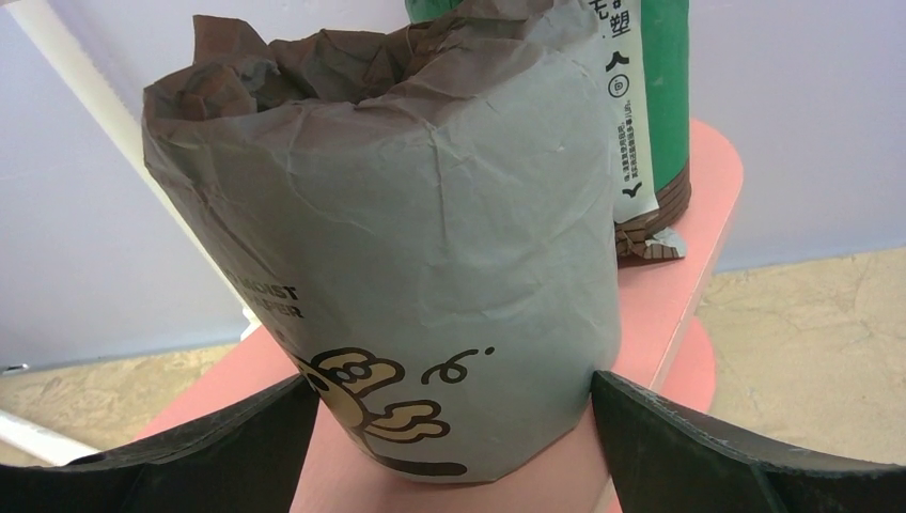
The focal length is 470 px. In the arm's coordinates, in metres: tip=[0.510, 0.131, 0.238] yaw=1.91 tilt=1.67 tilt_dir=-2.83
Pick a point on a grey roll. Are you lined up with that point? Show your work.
Grey roll: at (406, 246)
Spot straight below the gripper: below the image
Gap right in the image ≈ 0.011 m
Gap up in the image ≈ -0.027 m, after correcting for the viewing angle (in raw pixels, the point is above the landing spot)
Image right, in the arm's axes = (cos(yaw), sin(yaw)) = (cos(1.91), sin(1.91)) = (-0.333, 0.943)
Image up, in the arm's axes = (-sin(yaw), cos(yaw)) = (-0.943, -0.333)
Move = gap right × image right + gap up × image up = 0.011 × (-0.333, 0.943) + (-0.027) × (-0.943, -0.333) = (0.022, 0.019) m
Target = tip + move = (0.510, 0.131) + (0.022, 0.019) = (0.532, 0.150) m
Distance to move = √(0.022² + 0.019²) = 0.029 m
Lined up (within 0.02 m)? 0.029 ≥ 0.02, so no
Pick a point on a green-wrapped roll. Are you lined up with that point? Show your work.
Green-wrapped roll: at (653, 96)
Spot straight below the gripper: below the image
Gap right in the image ≈ 0.088 m
Gap up in the image ≈ 0.076 m
Image right, in the arm's axes = (cos(yaw), sin(yaw)) = (cos(1.91), sin(1.91)) = (-0.333, 0.943)
Image up, in the arm's axes = (-sin(yaw), cos(yaw)) = (-0.943, -0.333)
Move = gap right × image right + gap up × image up = 0.088 × (-0.333, 0.943) + 0.076 × (-0.943, -0.333) = (-0.101, 0.058) m
Target = tip + move = (0.510, 0.131) + (-0.101, 0.058) = (0.409, 0.189) m
Distance to move = √((-0.101)² + 0.058²) = 0.116 m
Lined up (within 0.02 m)? 0.116 ≥ 0.02, so no
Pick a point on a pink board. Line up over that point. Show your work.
Pink board: at (696, 214)
Spot straight below the gripper: below the image
Gap right in the image ≈ 0.111 m
Gap up in the image ≈ 0.089 m
Image right, in the arm's axes = (cos(yaw), sin(yaw)) = (cos(1.91), sin(1.91)) = (-0.333, 0.943)
Image up, in the arm's axes = (-sin(yaw), cos(yaw)) = (-0.943, -0.333)
Move = gap right × image right + gap up × image up = 0.111 × (-0.333, 0.943) + 0.089 × (-0.943, -0.333) = (-0.121, 0.075) m
Target = tip + move = (0.510, 0.131) + (-0.121, 0.075) = (0.389, 0.206) m
Distance to move = √((-0.121)² + 0.075²) = 0.142 m
Lined up to begin with (within 0.02 m)? 0.142 ≥ 0.02, so no
